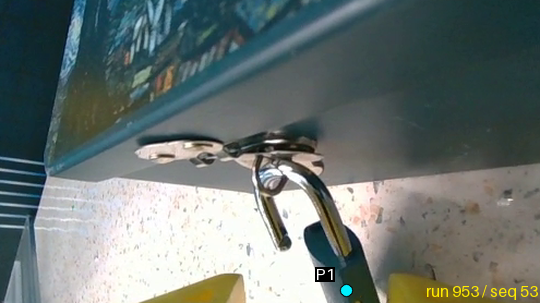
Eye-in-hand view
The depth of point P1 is 9 cm.
